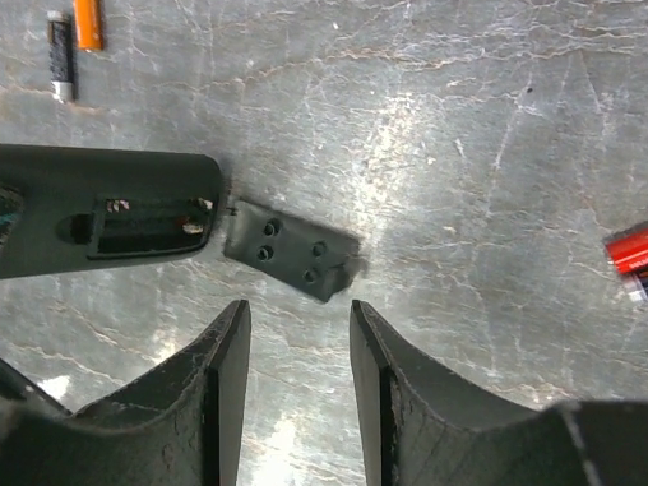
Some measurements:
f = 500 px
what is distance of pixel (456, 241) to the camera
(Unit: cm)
Roughly 18.6 centimetres

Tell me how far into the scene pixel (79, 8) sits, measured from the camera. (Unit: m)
Roughly 0.228 metres

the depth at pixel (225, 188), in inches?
Roughly 8.8 inches

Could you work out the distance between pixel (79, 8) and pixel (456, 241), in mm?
Roughly 200 millimetres

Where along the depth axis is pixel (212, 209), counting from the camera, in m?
Roughly 0.213 metres

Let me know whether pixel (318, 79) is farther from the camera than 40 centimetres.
No

